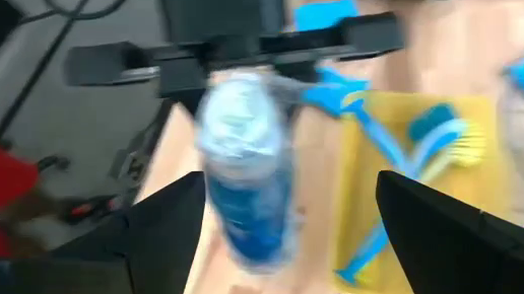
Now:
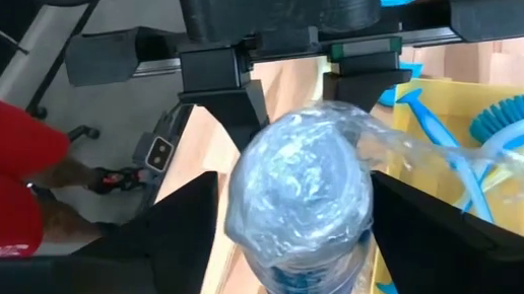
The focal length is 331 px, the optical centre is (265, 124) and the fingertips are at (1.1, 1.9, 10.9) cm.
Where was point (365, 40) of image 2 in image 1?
[293, 53]
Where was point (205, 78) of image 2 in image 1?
[176, 79]
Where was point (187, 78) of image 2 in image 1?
[163, 79]
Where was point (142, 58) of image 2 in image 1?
[126, 65]
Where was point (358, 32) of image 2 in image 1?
[288, 46]
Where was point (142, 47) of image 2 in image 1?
[126, 57]
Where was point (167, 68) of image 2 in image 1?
[145, 74]
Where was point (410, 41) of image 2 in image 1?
[329, 51]
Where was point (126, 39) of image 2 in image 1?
[114, 49]
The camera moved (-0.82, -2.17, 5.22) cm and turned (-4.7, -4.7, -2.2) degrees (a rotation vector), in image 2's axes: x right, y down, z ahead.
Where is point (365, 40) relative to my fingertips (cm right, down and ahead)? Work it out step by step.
Match in image 1: (293, 53)
Lens distortion: small
With the camera's turn undone = (293, 53) rotated by (4.7, 4.7, 2.2) degrees = (325, 25)
Shift in x = 325 - 365 = -40 px
Pixels from centre = 325 - 265 = 60 px
Depth = (focal length * move right - pixels from centre * move ahead) / shift = (331 * (-0.82) - 60 * 5.22) / (-40) = (-271.42 - 313.2) / (-40) = -584.62 / (-40) = 14.6 cm
Right of the camera = (x - centre x) * depth / focal length = (365 - 265) * 14.6 / 331 = 4.4 cm
Down from the camera = (y - centre y) * depth / focal length = (40 - 124) * 14.6 / 331 = -3.7 cm
Offset = (right, down, depth) - fingertips = (4.4, -3.7, 14.6) - (1.1, 1.9, 10.9) = (3.3, -5.6, 3.7) cm
If I closed now, would that point be between the fingertips? no
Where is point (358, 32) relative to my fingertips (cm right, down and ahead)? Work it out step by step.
Match in image 1: (288, 46)
Lens distortion: small
With the camera's turn undone = (288, 46) rotated by (4.7, 4.7, 2.2) degrees = (320, 17)
Shift in x = 320 - 358 = -38 px
Pixels from centre = 320 - 265 = 55 px
Depth = (focal length * move right - pixels from centre * move ahead) / shift = (331 * (-0.82) - 55 * 5.22) / (-38) = (-271.42 - 287.1) / (-38) = -558.52 / (-38) = 14.7 cm
Right of the camera = (x - centre x) * depth / focal length = (358 - 265) * 14.7 / 331 = 4.1 cm
Down from the camera = (y - centre y) * depth / focal length = (32 - 124) * 14.7 / 331 = -4.1 cm
Offset = (right, down, depth) - fingertips = (4.1, -4.1, 14.7) - (1.1, 1.9, 10.9) = (3.0, -6.0, 3.8) cm
If I closed now, would that point be between the fingertips? no
